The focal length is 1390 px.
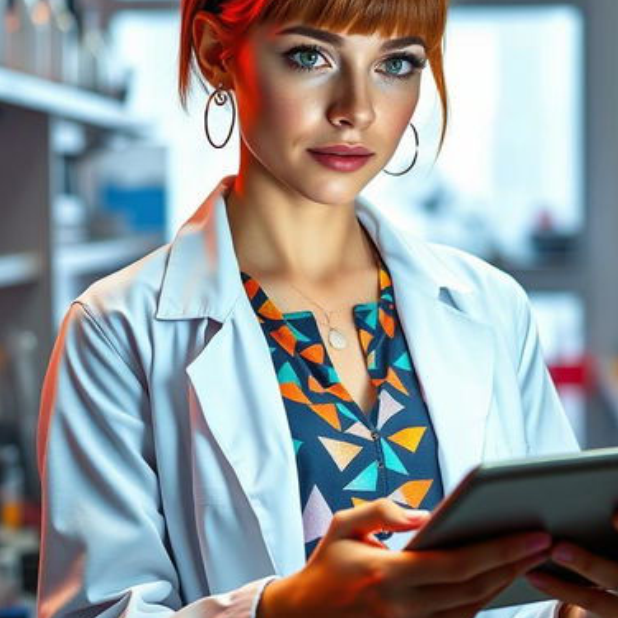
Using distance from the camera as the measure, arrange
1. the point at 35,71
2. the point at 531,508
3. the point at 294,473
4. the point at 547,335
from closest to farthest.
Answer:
1. the point at 531,508
2. the point at 294,473
3. the point at 35,71
4. the point at 547,335

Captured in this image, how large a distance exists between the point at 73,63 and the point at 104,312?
2.53m

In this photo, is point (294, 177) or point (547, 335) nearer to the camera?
point (294, 177)

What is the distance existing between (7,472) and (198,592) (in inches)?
70.7

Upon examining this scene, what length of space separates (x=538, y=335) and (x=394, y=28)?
0.41 metres

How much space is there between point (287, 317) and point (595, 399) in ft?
15.3

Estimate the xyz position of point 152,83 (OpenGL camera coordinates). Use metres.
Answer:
(-0.67, 0.97, -6.01)

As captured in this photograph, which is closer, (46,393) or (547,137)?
(46,393)

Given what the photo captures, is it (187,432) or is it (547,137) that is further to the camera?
(547,137)

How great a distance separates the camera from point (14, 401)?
3268 mm

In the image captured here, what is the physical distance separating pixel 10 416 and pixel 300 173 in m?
2.22

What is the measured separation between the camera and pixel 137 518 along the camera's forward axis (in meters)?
1.15

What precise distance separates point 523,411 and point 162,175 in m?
3.44

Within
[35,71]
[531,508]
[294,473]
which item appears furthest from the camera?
[35,71]

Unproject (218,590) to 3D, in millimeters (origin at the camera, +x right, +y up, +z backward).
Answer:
(-76, -236, -1171)

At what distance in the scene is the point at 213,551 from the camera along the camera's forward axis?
3.86 ft

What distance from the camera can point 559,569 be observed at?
42.6 inches

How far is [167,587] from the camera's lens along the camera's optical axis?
1.16 meters

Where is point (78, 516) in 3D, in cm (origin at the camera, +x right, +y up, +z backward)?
(-19, -17, -113)

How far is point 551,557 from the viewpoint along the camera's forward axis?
1.01 metres

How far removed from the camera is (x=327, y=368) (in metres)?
1.28

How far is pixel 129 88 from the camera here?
422 centimetres

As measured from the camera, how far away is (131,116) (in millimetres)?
4066
